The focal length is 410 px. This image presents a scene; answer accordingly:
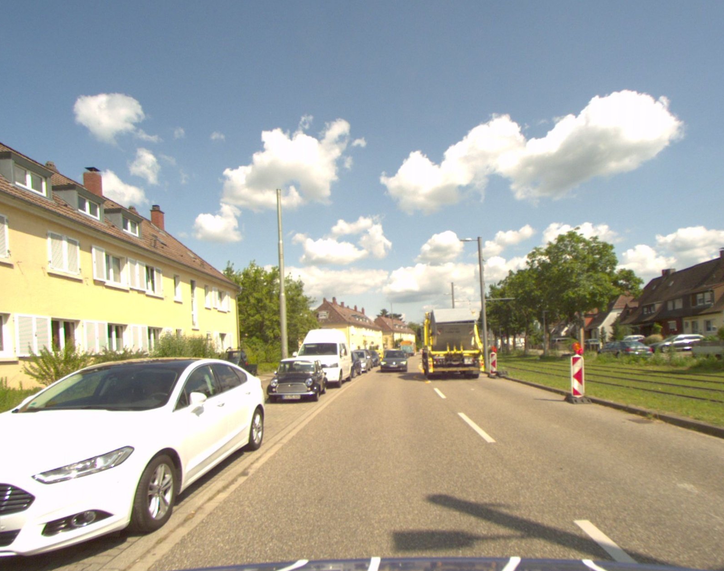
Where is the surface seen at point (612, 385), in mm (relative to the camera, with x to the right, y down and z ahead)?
(9179, 3667, 14380)

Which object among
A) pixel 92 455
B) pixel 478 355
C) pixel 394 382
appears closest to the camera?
pixel 92 455

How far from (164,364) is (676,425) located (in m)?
16.6

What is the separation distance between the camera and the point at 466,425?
8.08 meters

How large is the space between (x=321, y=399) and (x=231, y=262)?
91.4 feet

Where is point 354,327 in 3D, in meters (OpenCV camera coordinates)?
(-1.20, 7.57, 72.16)

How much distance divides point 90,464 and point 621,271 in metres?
38.6

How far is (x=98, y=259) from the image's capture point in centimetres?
1672

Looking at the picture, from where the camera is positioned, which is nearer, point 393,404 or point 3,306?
point 393,404

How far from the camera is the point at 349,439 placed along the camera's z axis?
7291mm

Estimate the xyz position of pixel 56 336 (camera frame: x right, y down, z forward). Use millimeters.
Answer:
(-10586, 1843, 14609)

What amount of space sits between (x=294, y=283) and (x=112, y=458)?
3527 cm

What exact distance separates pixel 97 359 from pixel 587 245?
3566 centimetres

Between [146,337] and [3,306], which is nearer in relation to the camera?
[3,306]

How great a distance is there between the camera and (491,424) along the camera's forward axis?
820 cm

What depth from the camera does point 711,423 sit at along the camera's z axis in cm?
672

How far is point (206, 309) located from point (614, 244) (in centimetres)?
3176

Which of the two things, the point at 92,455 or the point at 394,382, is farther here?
the point at 394,382

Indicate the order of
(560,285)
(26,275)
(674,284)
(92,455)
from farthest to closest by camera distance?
1. (674,284)
2. (560,285)
3. (26,275)
4. (92,455)

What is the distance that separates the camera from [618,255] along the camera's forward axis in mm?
32928

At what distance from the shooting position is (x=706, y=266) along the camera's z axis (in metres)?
44.8

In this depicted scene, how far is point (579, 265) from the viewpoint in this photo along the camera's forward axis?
109 ft

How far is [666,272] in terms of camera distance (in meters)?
52.5
